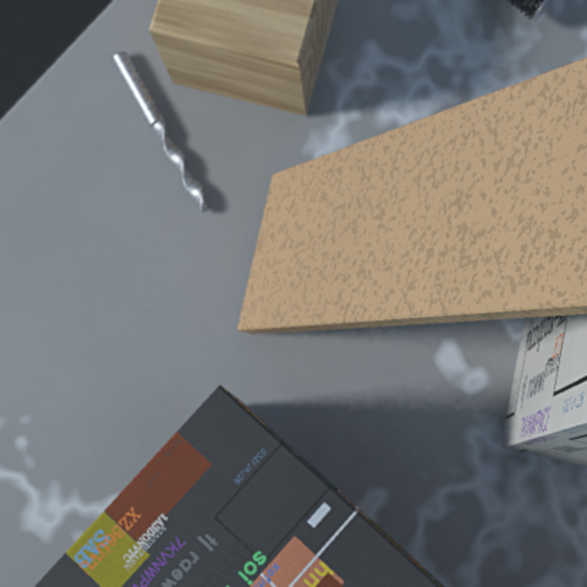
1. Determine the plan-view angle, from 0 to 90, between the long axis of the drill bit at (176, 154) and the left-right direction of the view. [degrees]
61°.
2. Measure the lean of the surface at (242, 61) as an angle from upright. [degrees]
0°.
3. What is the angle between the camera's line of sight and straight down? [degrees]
10°.
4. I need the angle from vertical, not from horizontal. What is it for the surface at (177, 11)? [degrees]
90°.
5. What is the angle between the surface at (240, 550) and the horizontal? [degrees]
0°.
